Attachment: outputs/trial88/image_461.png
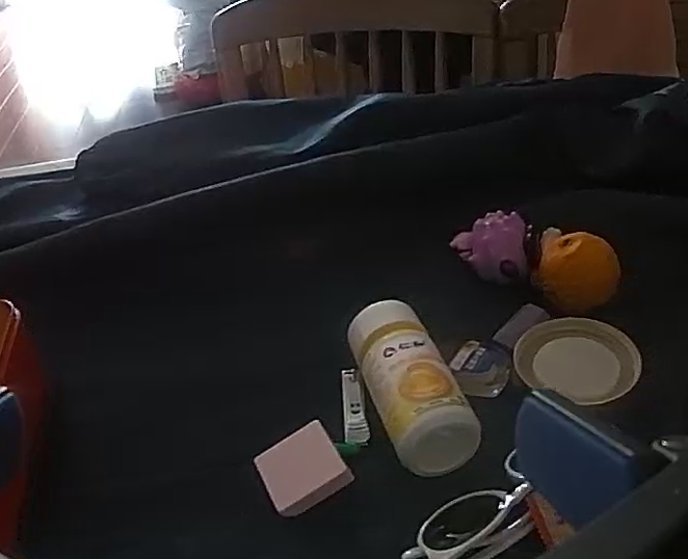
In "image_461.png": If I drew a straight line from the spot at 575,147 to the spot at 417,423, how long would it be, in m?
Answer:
0.321 m.
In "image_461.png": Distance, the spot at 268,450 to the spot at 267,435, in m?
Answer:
0.024 m.
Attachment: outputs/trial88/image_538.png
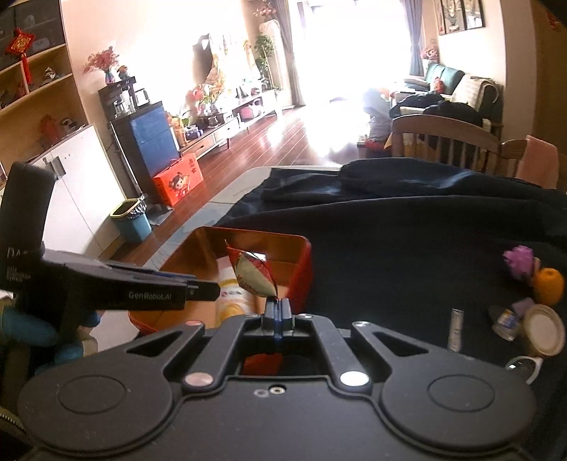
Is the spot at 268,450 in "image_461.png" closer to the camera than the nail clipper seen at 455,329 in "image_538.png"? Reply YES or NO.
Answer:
NO.
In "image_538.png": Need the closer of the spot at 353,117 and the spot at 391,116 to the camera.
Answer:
The spot at 391,116.
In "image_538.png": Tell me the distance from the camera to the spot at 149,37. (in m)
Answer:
1.868 m.
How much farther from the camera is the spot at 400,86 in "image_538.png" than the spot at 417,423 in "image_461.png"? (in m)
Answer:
2.572 m.
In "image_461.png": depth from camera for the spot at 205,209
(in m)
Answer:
0.562 m.
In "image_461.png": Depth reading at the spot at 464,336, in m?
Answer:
0.495 m.
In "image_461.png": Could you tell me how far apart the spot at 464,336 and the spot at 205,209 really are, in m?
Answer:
0.210 m.
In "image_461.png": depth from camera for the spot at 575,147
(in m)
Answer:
0.603 m.
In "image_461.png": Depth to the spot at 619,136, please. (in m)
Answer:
0.590 m.
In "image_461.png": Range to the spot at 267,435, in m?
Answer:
0.436 m.
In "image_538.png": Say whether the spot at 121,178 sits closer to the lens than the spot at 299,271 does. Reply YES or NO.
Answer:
NO.
